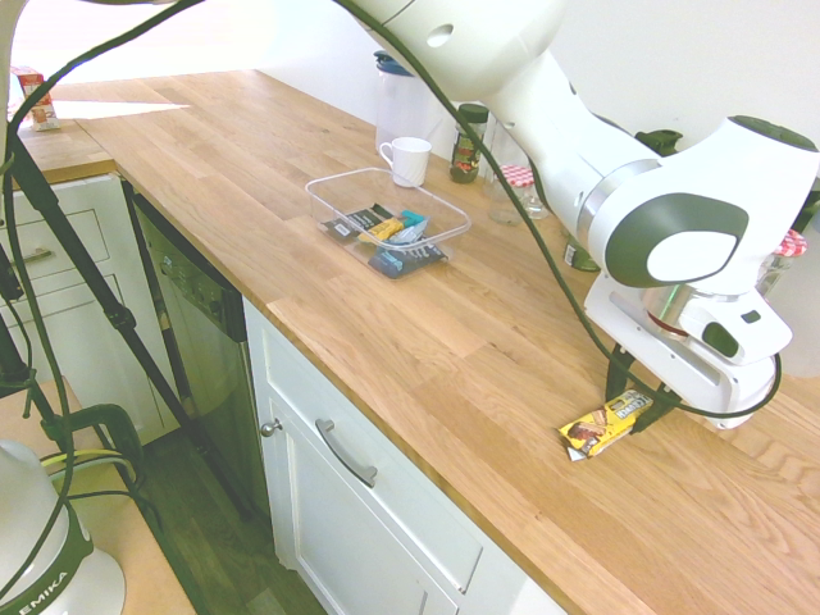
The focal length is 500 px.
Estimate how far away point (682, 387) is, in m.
0.492
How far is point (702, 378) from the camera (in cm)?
46.9
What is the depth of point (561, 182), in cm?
43.4
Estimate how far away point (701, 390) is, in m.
0.473
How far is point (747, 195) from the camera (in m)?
0.366
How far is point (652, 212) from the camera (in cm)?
35.4
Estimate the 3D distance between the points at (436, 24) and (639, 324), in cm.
39.4
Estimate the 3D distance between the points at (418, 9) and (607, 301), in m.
0.408
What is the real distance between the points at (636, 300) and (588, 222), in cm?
16.4
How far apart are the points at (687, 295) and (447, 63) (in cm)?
31.0
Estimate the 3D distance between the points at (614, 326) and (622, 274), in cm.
18.5
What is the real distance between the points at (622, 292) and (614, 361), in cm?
8.9
